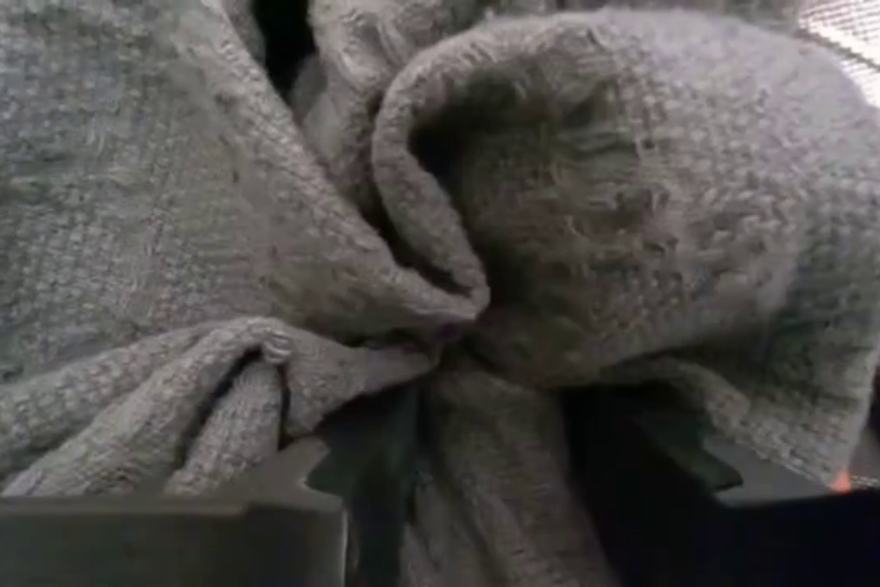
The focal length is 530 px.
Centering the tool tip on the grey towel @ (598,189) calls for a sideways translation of 1 centimetre right.
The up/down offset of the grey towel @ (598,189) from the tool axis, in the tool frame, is 4 centimetres up.
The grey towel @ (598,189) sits 7 centimetres from the camera.
